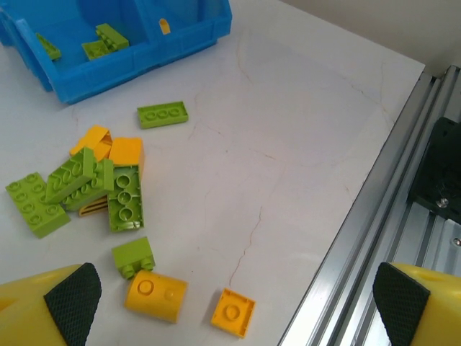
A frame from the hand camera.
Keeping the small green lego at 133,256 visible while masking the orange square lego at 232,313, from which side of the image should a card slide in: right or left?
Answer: Right.
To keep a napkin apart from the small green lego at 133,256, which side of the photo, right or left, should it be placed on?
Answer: Right.
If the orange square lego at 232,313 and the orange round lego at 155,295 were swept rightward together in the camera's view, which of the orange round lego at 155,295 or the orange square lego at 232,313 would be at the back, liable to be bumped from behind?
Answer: The orange round lego.
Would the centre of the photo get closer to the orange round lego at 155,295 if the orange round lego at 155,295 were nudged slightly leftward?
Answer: No.
